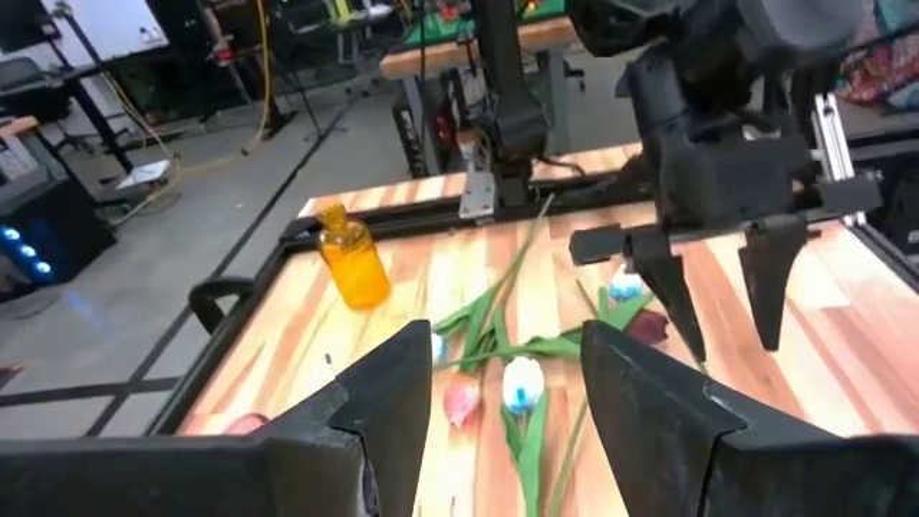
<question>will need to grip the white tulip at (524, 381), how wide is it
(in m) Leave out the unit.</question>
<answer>0.034</answer>
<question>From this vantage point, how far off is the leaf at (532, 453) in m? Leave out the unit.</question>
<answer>0.358</answer>
